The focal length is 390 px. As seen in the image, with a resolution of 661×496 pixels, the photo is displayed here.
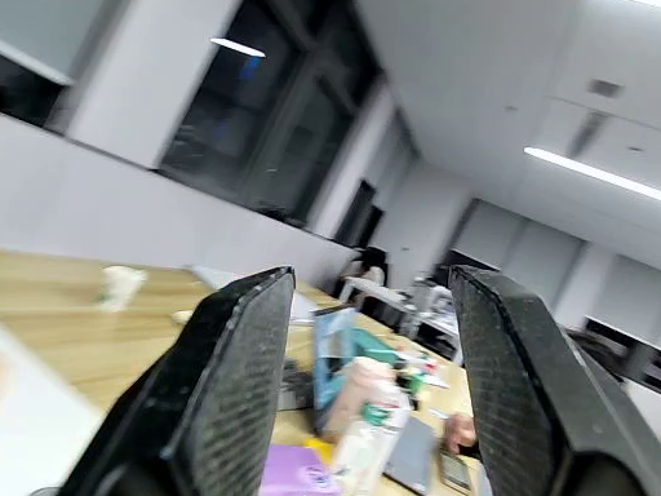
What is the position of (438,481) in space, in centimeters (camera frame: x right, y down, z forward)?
(23.2, 50.3, 81.0)

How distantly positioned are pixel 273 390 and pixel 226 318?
27mm

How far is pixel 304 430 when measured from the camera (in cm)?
78.2

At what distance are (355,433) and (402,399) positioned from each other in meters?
0.106

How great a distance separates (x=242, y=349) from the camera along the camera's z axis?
70 millimetres

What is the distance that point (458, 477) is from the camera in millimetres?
858

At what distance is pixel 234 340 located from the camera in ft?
0.221

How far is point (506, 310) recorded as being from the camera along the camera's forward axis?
65 millimetres

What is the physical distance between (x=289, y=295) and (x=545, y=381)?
0.063 m

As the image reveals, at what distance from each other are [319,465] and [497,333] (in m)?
0.609

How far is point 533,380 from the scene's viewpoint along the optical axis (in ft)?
0.179

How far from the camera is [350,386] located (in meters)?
0.693

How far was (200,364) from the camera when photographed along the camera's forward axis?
62 millimetres

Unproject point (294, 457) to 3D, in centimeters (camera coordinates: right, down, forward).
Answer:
(-5.3, 31.4, 58.2)

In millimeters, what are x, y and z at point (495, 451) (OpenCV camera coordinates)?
(30, 37, 68)

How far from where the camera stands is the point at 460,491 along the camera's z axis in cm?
80.3
